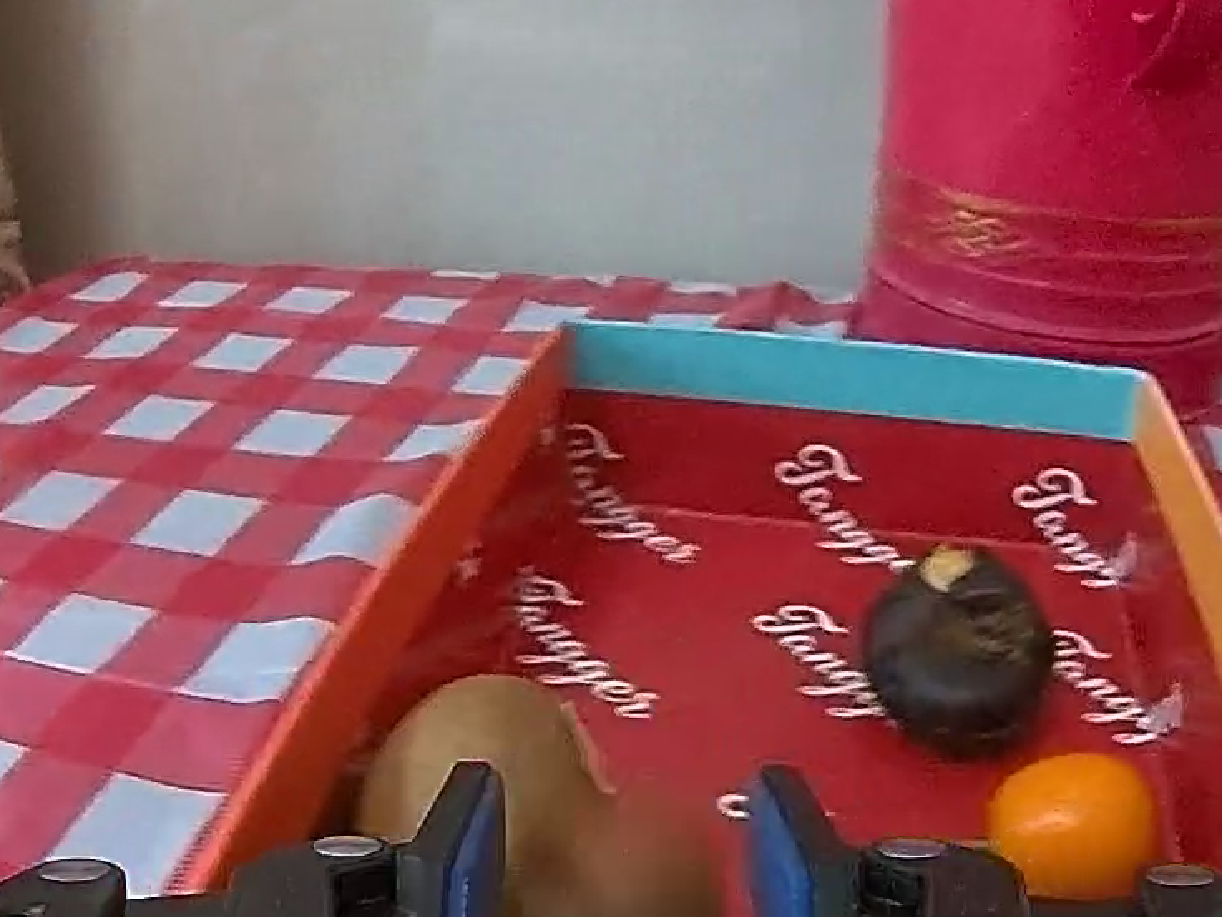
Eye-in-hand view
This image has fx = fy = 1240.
**Looking at the picture, would you say the dark fruit at [958, 662] is left or right of the blurred brown fruit at [631, 894]?**
right

**Horizontally in the photo, is the path from the blurred brown fruit at [631, 894] to the small orange at [1071, 819] to the right or to the left?**
right

**Should the dark fruit at [958, 662] go down or up in the frame in order to reach the blurred brown fruit at [631, 894]?**
down

**Does the dark fruit at [958, 662] span more than 3in in width?**
no

**To be placed on the dark fruit at [958, 662], does the small orange at [1071, 819] have to go down or up in the frame?**
up

